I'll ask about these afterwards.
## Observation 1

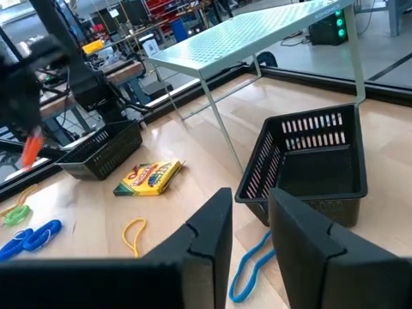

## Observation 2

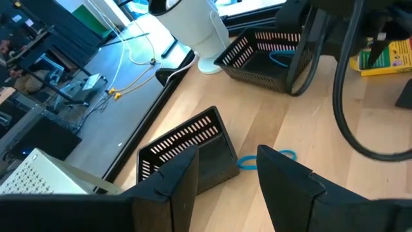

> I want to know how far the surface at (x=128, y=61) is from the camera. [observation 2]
335.2 cm.
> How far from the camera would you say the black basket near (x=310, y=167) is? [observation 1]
33.0 cm.
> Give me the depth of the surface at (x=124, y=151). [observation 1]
58.3 cm.
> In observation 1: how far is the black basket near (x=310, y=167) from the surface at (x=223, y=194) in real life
26.4 cm.
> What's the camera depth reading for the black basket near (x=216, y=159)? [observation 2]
33.1 cm.
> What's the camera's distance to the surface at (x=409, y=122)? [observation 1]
32.4 cm.
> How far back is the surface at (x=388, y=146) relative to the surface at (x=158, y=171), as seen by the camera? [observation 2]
15.6 cm.
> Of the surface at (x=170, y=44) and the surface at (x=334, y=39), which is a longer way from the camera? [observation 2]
The surface at (x=170, y=44).
